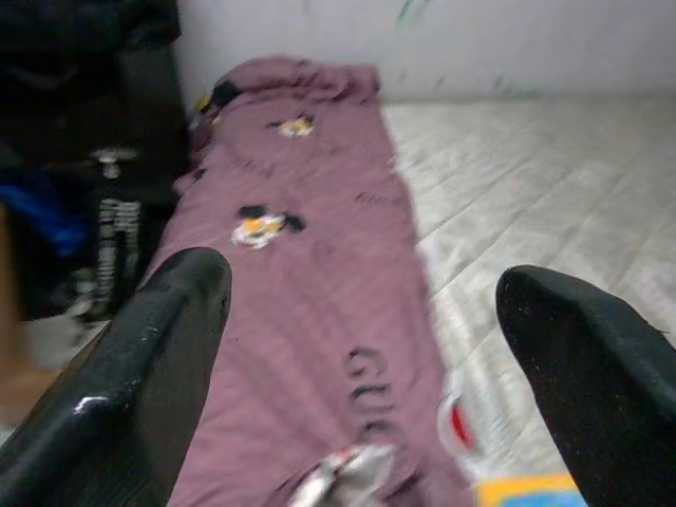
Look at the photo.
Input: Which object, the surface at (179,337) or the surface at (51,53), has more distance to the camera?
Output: surface at (51,53)
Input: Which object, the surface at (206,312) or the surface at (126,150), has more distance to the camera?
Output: surface at (126,150)
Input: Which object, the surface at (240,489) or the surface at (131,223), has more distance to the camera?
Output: surface at (131,223)
